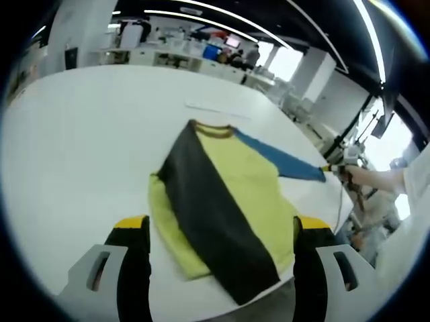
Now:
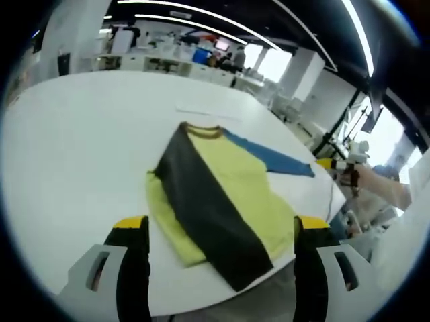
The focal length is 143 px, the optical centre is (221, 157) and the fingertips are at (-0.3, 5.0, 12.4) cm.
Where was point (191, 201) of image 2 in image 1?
[197, 208]
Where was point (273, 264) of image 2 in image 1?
[280, 277]
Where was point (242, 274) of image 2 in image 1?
[246, 286]
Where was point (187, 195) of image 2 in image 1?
[192, 200]
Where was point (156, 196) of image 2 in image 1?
[158, 202]
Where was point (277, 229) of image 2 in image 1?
[285, 238]
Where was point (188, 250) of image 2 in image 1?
[191, 263]
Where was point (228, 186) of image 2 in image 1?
[236, 191]
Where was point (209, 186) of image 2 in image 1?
[217, 191]
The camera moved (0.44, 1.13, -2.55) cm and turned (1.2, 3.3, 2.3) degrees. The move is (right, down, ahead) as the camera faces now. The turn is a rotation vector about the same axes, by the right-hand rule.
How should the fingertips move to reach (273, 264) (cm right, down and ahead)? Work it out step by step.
Same point in image 1: (280, 277)
Lens distortion: too large to triangulate
Depth ≈ 20.8 cm
Right of the camera ≈ 10.3 cm
Down from the camera ≈ 21.2 cm
Offset = (right, down, depth) - fingertips = (10.3, 21.2, 20.8) - (-0.3, 5.0, 12.4) = (10.6, 16.2, 8.4) cm
Would closing now pinch that exact spot? no
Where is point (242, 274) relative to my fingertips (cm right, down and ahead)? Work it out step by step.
Same point in image 1: (246, 286)
Lens distortion: too large to triangulate
Depth ≈ 17.4 cm
Right of the camera ≈ 3.5 cm
Down from the camera ≈ 19.5 cm
Offset = (right, down, depth) - fingertips = (3.5, 19.5, 17.4) - (-0.3, 5.0, 12.4) = (3.8, 14.5, 5.0) cm
Would closing now pinch that exact spot? no
